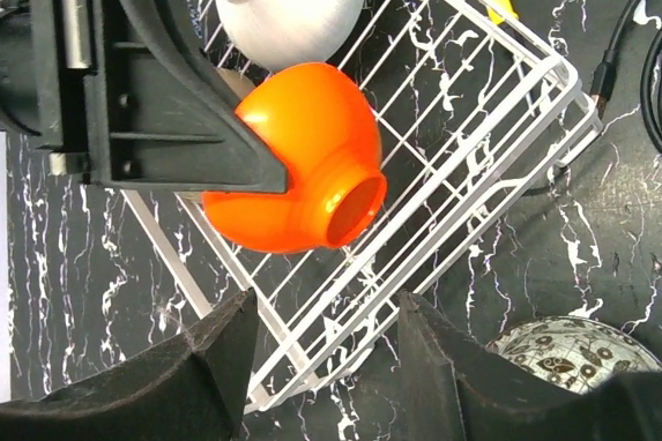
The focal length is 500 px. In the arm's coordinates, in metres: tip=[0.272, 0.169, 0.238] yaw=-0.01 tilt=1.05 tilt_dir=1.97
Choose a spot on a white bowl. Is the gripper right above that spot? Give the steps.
White bowl: pixel (290, 2)
Spot straight below the gripper: (526, 284)
Error right in the image ≈ -0.120 m
Error up in the image ≈ 0.186 m
Image right, in the arm's axes = (cos(yaw), sin(yaw)) = (cos(-0.01), sin(-0.01)) = (1.000, -0.010)
Image up, in the arm's axes = (-sin(yaw), cos(yaw)) = (0.010, 1.000)
Move = error right * image right + error up * image up = -0.120 * (1.000, -0.010) + 0.186 * (0.010, 1.000) = (-0.118, 0.187) m
Goal = tip + move = (0.272, 0.169) + (-0.118, 0.187) = (0.154, 0.356) m
Distance to move = sqrt((-0.118)^2 + 0.187^2) = 0.221 m
Lined up (within 0.02 m)? 0.221 >= 0.02, so no
